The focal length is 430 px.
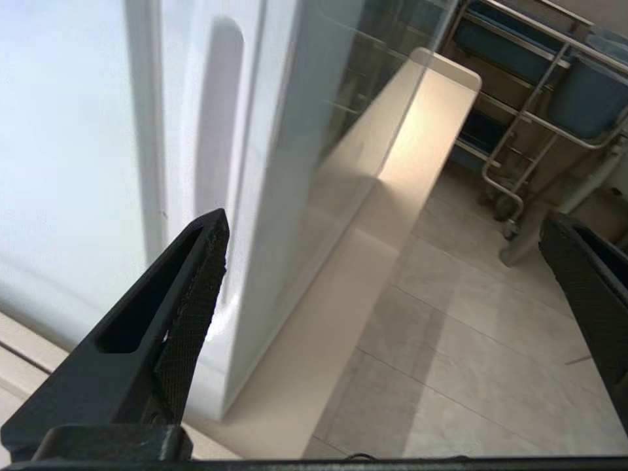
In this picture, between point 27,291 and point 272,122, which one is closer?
point 272,122

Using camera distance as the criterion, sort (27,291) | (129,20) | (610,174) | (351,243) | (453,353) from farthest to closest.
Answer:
(610,174) → (453,353) → (351,243) → (27,291) → (129,20)

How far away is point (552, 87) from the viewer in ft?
5.879

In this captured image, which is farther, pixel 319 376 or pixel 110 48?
pixel 319 376

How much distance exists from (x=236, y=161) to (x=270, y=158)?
0.036ft

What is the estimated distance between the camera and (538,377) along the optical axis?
174.0 centimetres

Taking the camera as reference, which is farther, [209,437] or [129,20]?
[209,437]

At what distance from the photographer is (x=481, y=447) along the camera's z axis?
1.481m

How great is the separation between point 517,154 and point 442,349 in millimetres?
1124

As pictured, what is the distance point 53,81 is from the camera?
147 mm

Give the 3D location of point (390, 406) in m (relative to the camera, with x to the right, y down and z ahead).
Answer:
(0.273, 0.614, 1.498)

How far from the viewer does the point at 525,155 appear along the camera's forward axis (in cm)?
210.9

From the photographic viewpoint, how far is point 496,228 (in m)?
2.284

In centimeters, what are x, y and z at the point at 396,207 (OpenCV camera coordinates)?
(10.9, -3.8, 56.1)

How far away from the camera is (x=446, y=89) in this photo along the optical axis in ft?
2.763

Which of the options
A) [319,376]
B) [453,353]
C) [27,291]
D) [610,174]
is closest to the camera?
[27,291]

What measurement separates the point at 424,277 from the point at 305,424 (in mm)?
1654

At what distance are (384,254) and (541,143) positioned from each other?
192.0 cm

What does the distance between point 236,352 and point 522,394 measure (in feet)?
5.829

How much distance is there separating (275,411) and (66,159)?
0.255 m

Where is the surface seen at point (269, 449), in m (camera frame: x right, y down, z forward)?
(-0.034, 0.165, 0.330)

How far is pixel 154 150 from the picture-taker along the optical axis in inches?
5.97

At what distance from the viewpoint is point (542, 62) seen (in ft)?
5.657
